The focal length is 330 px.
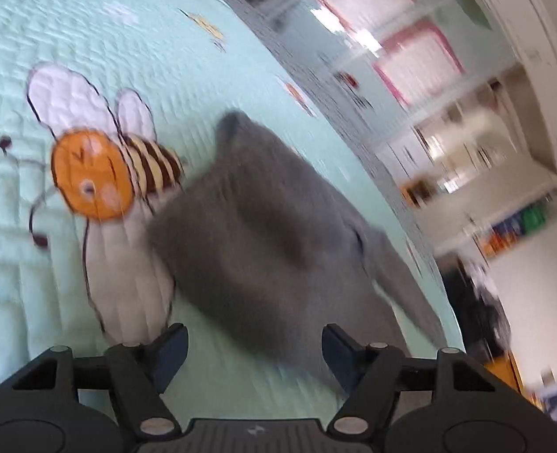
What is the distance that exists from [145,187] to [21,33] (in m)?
0.15

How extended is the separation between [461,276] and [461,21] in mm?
1918

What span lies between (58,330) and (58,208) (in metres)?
0.06

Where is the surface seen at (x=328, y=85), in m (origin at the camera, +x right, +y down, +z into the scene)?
(0.390, -1.073, 2.335)

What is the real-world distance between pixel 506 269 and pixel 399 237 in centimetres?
234.1

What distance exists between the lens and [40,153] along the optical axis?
4.98 inches

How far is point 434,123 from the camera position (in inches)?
112.39

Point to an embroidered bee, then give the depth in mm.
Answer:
[96, 177], 151 mm

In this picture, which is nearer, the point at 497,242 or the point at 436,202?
the point at 497,242

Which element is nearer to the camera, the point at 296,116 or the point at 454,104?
the point at 296,116

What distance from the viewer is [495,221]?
2627 mm

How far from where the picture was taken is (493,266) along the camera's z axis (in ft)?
8.37

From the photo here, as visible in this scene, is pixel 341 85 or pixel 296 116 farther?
pixel 341 85

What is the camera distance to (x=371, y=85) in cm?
229.4

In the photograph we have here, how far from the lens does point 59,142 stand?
14.0 cm

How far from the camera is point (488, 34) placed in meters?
1.88

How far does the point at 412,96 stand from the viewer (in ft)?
7.51

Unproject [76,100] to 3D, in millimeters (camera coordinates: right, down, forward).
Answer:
(-122, -81, 165)
